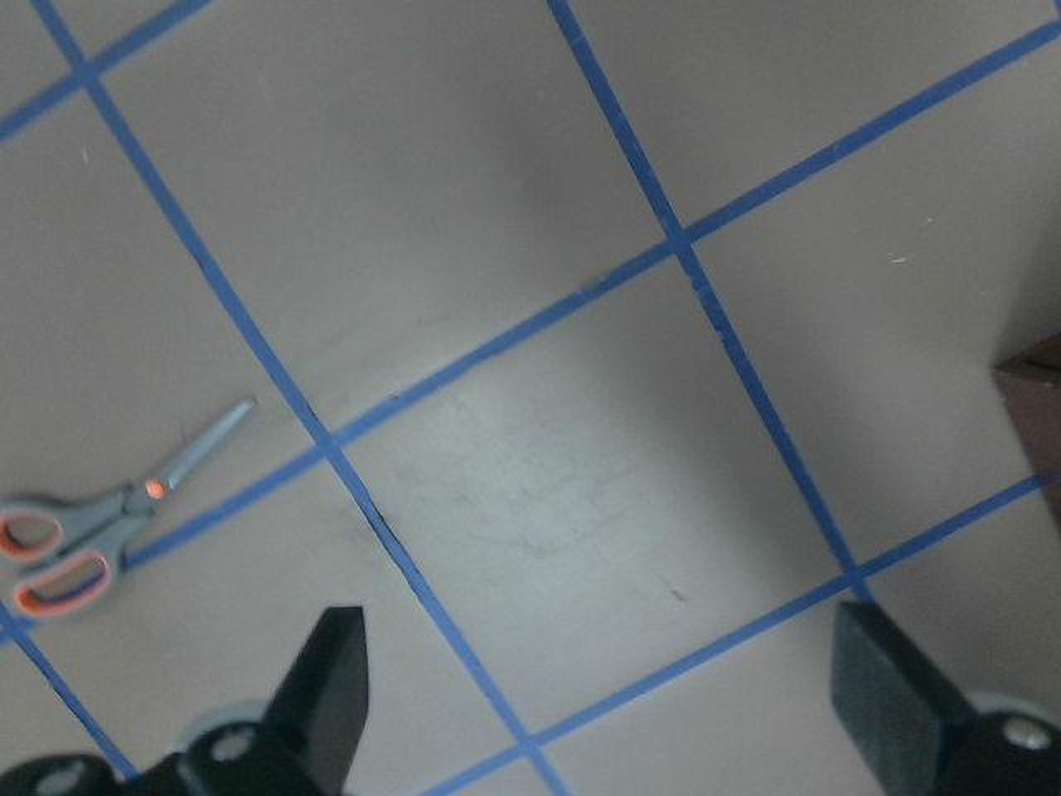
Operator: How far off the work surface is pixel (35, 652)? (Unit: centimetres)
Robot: 0.0
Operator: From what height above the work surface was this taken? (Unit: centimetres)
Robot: 45.0
